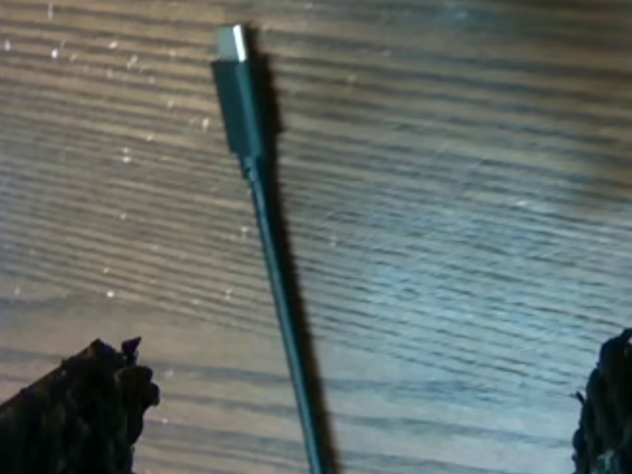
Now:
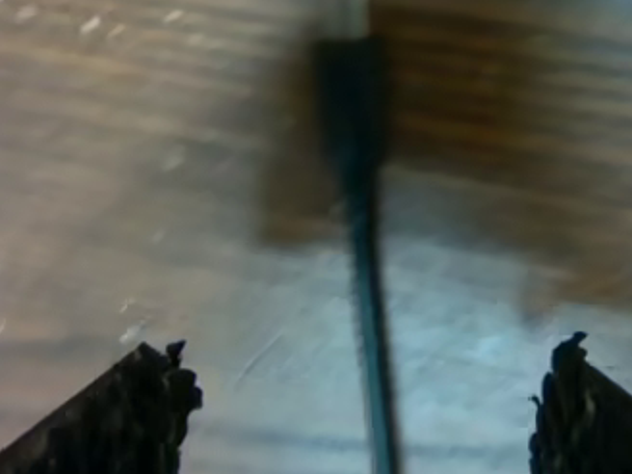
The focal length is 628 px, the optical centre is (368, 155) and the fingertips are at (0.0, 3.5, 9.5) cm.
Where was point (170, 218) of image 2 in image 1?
[129, 201]
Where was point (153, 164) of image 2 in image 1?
[113, 158]
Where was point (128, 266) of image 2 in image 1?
[103, 241]
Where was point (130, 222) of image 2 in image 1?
[100, 205]
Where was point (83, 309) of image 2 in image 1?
[74, 275]
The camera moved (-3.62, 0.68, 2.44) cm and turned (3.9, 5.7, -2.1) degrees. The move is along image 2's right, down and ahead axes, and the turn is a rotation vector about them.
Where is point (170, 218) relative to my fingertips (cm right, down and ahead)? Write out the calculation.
Same point in image 1: (129, 201)
Lens distortion: small
With the camera's turn undone = (129, 201) rotated by (-3.9, -5.7, 2.1) degrees = (50, 237)
Parallax in x = 50 − 170 = -120 px
Pixels from centre = 50 − 368 = -318 px
Depth = (focal length × move right − pixels from centre × move ahead) / parallax = (628 × (-3.62) − (-318) × 2.44) / (-120) = (-2273.36 − (-775.92)) / (-120) = -1497.44 / (-120) = 12.5 cm
Right of the camera = (x − centre x) × depth / focal length = (170 − 368) × 12.5 / 628 = -3.9 cm
Down from the camera = (y − centre y) × depth / focal length = (218 − 155) × 12.5 / 628 = 1.3 cm
From the fingertips = (right, down, depth) − fingertips = (-3.9, 1.3, 12.5) − (0.0, 3.5, 9.5) = (-3.9, -2.2, 3.0) cm
Would the fingertips close on that exact spot? no
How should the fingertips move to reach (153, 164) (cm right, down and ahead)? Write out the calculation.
Same point in image 1: (113, 158)
Lens distortion: small
With the camera's turn undone = (113, 158) rotated by (-3.9, -5.7, 2.1) degrees = (35, 191)
Parallax in x = 35 − 153 = -118 px
Pixels from centre = 35 − 368 = -333 px
Depth = (focal length × move right − pixels from centre × move ahead) / parallax = (628 × (-3.62) − (-333) × 2.44) / (-118) = (-2273.36 − (-812.52)) / (-118) = -1460.84 / (-118) = 12.4 cm
Right of the camera = (x − centre x) × depth / focal length = (153 − 368) × 12.4 / 628 = -4.2 cm
Down from the camera = (y − centre y) × depth / focal length = (164 − 155) × 12.4 / 628 = 0.2 cm
From the fingertips = (right, down, depth) − fingertips = (-4.2, 0.2, 12.4) − (0.0, 3.5, 9.5) = (-4.2, -3.3, 2.9) cm
Would the fingertips close on that exact spot? no
